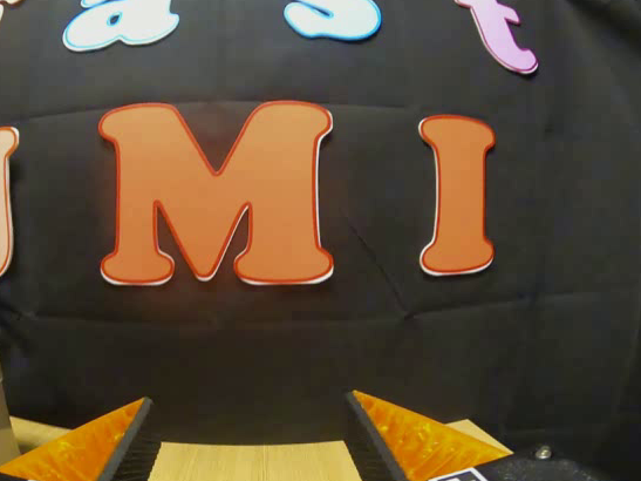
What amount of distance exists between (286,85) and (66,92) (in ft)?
1.278

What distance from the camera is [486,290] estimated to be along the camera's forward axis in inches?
26.24

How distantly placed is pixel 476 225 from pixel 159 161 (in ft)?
1.846

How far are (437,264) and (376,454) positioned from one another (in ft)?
1.862

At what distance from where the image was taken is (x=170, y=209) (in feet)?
1.763

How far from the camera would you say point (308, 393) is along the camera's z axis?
2.023ft

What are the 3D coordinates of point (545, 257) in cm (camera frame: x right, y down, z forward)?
(49.0, 4.1, 69.5)

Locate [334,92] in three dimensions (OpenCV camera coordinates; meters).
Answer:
(0.035, -0.284, 0.593)

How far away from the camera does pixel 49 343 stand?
50.8 centimetres

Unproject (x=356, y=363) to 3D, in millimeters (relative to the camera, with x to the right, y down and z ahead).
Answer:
(72, 242, 626)

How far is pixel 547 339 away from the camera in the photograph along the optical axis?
0.716 m

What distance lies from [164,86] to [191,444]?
0.778 m

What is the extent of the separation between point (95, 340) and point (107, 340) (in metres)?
0.023

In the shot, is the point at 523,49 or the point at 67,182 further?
the point at 523,49

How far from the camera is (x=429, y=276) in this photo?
637 millimetres

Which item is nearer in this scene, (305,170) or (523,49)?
(305,170)

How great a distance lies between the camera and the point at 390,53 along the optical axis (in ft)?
2.016

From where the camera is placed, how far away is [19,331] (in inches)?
19.38

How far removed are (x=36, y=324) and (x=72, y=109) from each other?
44.0 cm

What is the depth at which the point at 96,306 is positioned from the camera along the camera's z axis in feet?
1.720
